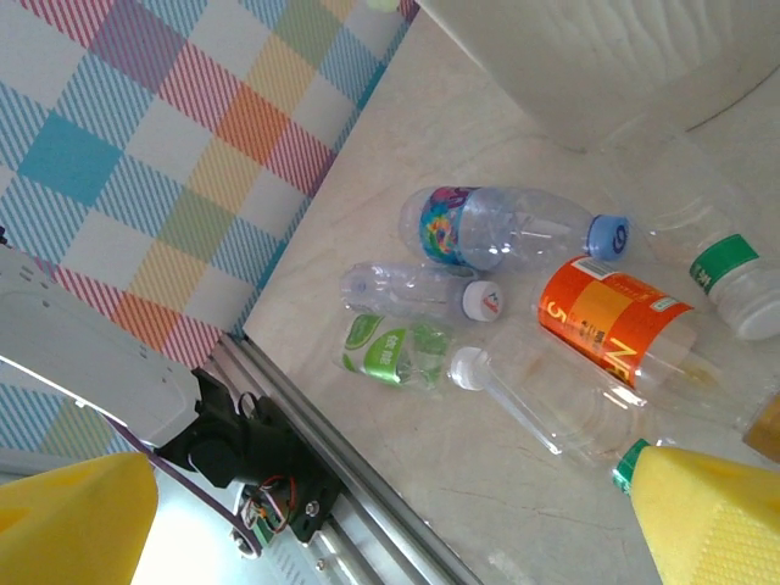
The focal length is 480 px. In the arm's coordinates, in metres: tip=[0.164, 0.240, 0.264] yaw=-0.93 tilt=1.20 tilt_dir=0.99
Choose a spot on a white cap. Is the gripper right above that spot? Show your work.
White cap: pixel (483, 299)
Spot straight below the gripper: (714, 566)
Gap right in the picture ≈ -0.088 m
Gap up in the picture ≈ 0.189 m
Picture right, in the arm's axes = (cos(yaw), sin(yaw)) = (cos(-0.93), sin(-0.93)) = (0.598, -0.802)
Picture up, in the arm's axes = (-sin(yaw), cos(yaw)) = (0.802, 0.598)
Move = gap right × picture right + gap up × picture up = -0.088 × (0.598, -0.802) + 0.189 × (0.802, 0.598) = (0.099, 0.184) m
Goal = tip + move = (0.164, 0.240) + (0.099, 0.184) = (0.263, 0.424) m
Length of the move = √(0.099² + 0.184²) = 0.209 m
Lined up (within 0.02 m)? 0.209 ≥ 0.02, so no
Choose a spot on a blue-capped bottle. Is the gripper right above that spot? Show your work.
Blue-capped bottle: pixel (480, 228)
Spot straight below the gripper: (714, 566)
Gap right in the picture ≈ -0.069 m
Gap up in the picture ≈ 0.237 m
Picture right, in the arm's axes = (cos(yaw), sin(yaw)) = (cos(-0.93), sin(-0.93)) = (0.598, -0.802)
Picture up, in the arm's axes = (-sin(yaw), cos(yaw)) = (0.802, 0.598)
Move = gap right × picture right + gap up × picture up = -0.069 × (0.598, -0.802) + 0.237 × (0.802, 0.598) = (0.149, 0.197) m
Goal = tip + move = (0.164, 0.240) + (0.149, 0.197) = (0.313, 0.437) m
Length of the move = √(0.149² + 0.197²) = 0.247 m
Lined up (within 0.02 m)? 0.247 ≥ 0.02, so no
